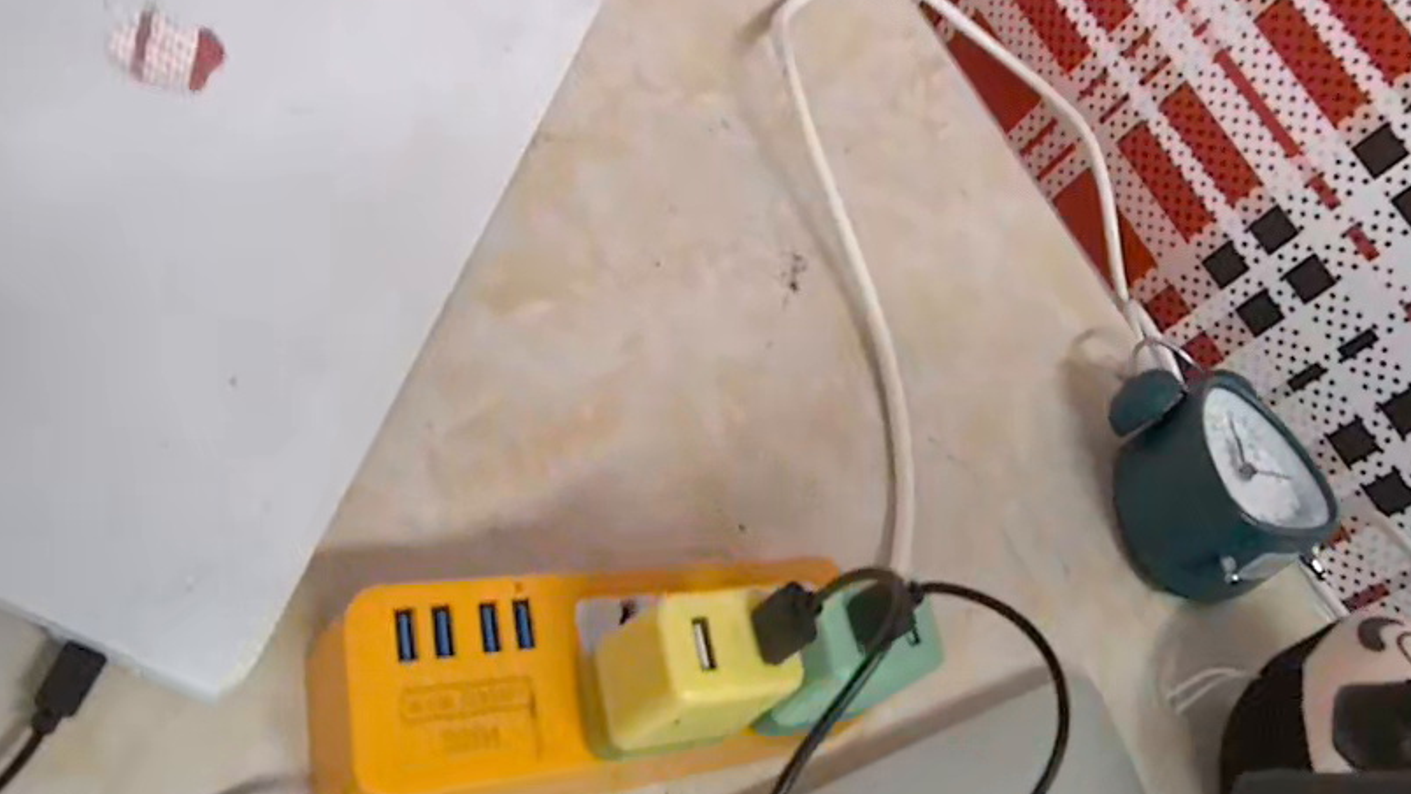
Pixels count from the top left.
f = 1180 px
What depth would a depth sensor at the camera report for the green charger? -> Roughly 30.3 centimetres
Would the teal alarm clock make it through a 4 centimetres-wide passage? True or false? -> False
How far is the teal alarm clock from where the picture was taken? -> Roughly 48.6 centimetres
